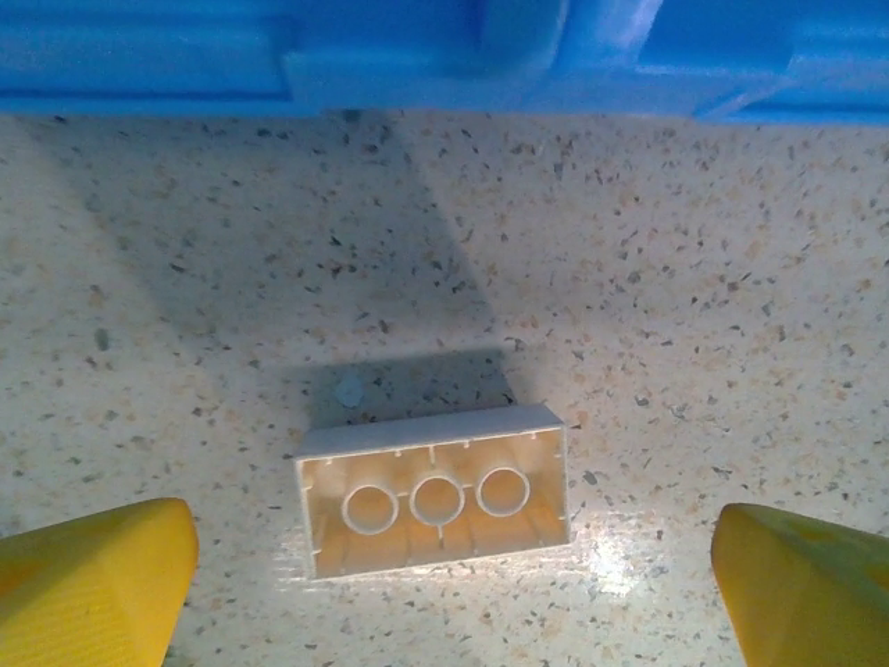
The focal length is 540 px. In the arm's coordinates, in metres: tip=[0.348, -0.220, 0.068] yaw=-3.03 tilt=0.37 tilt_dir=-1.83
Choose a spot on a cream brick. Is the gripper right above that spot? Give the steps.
Cream brick: at (434, 491)
Going straight down, the gripper lands at: (431, 456)
Error right in the picture ≈ 0.000 m
Error up in the picture ≈ -0.008 m
Picture right, in the arm's axes = (cos(yaw), sin(yaw)) = (cos(-3.03), sin(-3.03)) = (-0.994, -0.111)
Picture up, in the arm's axes = (-sin(yaw), cos(yaw)) = (0.111, -0.994)
Move = error right * picture right + error up * picture up = 0.000 * (-0.994, -0.111) + (-0.008) * (0.111, -0.994) = (-0.001, 0.008) m
Target = tip + move = (0.348, -0.220) + (-0.001, 0.008) = (0.347, -0.212) m
Distance to move = sqrt((-0.001)^2 + 0.008^2) = 0.008 m
Lined up (within 0.02 m)? 0.008 < 0.02, so yes
